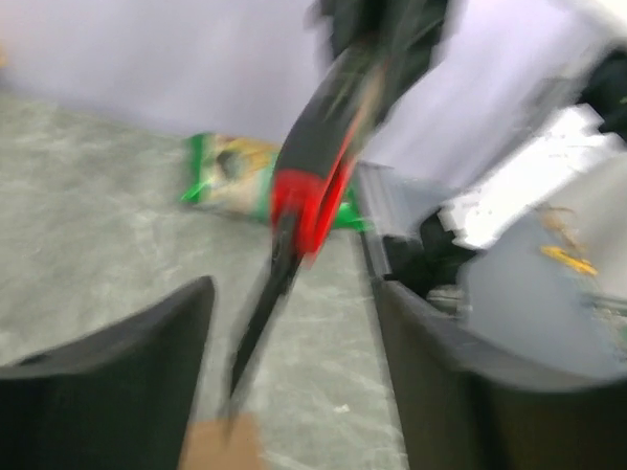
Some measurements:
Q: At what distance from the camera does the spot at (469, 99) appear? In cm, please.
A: 75.3 cm
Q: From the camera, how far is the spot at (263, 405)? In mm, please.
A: 445 mm
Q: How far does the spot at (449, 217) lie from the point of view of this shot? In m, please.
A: 0.567 m
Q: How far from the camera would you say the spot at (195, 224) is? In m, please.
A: 0.565 m
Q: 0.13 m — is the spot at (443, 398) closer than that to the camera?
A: yes
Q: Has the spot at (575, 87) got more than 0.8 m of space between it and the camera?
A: no
